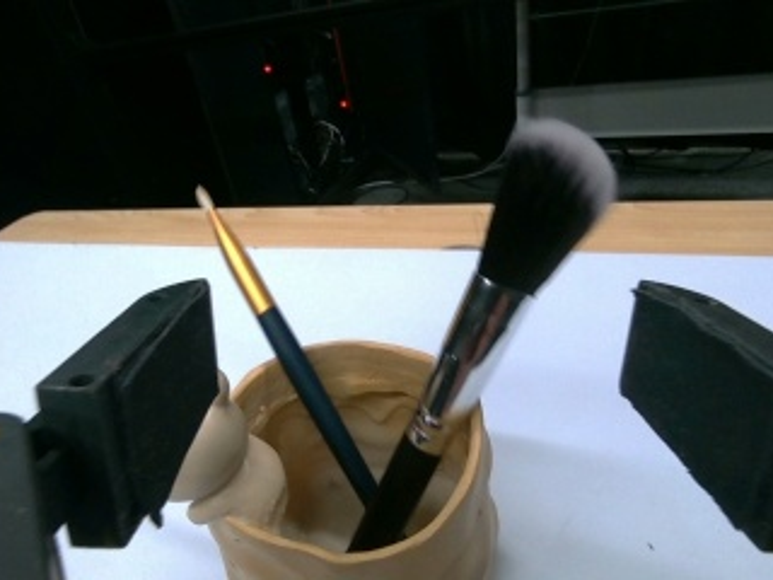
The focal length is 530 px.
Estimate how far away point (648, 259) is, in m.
0.290
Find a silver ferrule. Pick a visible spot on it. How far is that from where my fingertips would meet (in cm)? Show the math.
Where the fingertips would meet: pixel (414, 320), depth ≈ 11.2 cm
Silver ferrule: pixel (469, 356), depth ≈ 12.1 cm
Forward = object depth - fingertip depth = 12.1 - 11.2 = 0.9 cm
Right of the fingertips ≈ 1.3 cm
Down from the fingertips ≈ 0.9 cm
Straight-line distance = √(forward² + right² + down²) = √(0.9² + 1.3² + 0.9²) = 1.8 cm
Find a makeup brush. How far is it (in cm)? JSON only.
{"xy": [556, 187], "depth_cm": 10.8}
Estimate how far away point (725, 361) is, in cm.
7.1
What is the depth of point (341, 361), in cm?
16.3
